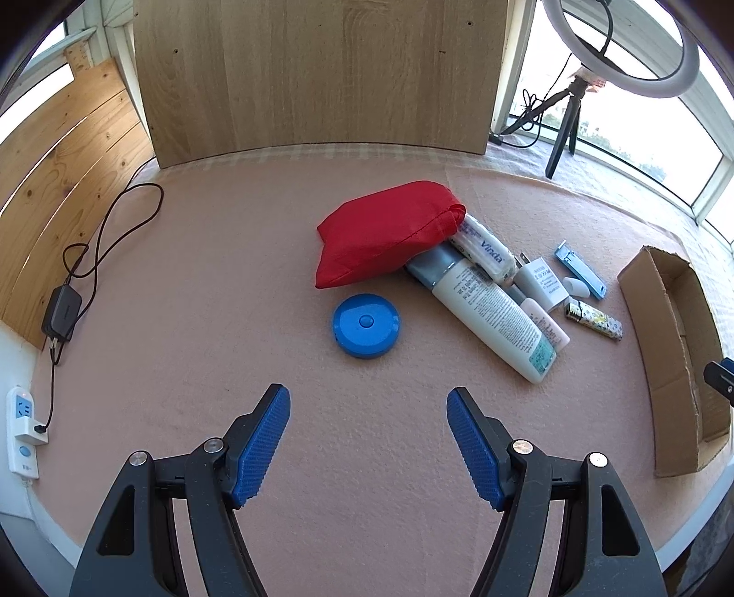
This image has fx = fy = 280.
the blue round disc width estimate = 4.9 centimetres
